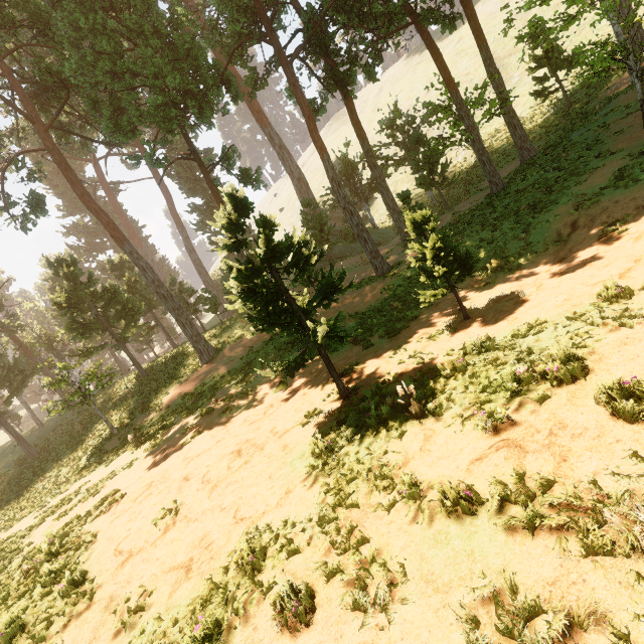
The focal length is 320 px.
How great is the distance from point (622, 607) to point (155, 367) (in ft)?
95.5

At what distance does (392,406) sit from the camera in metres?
7.46

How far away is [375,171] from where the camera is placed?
71.4ft

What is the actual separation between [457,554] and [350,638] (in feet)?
4.99

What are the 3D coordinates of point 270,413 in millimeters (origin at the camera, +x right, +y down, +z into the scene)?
(-1778, 3124, 11047)

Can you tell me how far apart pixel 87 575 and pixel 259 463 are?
399 centimetres

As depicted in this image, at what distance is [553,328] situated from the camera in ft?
22.1

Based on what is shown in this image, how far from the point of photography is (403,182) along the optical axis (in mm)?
39438

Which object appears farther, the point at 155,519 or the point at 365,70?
the point at 365,70

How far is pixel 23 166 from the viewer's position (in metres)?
18.1

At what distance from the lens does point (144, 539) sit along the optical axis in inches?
279

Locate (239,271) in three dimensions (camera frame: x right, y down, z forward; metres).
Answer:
(-1.93, -1.20, 7.59)

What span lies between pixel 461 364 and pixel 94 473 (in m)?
18.1

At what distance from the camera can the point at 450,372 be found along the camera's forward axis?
7086 millimetres

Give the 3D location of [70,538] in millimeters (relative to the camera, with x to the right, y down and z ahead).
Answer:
(-6512, 5624, 8352)

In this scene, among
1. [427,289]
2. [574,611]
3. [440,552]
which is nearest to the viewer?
[574,611]

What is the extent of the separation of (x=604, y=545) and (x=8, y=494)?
30.7 m

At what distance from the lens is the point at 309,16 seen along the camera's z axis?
57.9 ft

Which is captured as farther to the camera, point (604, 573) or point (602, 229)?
point (602, 229)

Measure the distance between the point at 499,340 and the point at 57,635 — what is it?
33.7ft

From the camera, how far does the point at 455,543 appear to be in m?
3.91

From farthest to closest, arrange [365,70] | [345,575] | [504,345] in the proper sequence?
[365,70] → [504,345] → [345,575]

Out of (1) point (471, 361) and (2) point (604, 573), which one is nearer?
(2) point (604, 573)
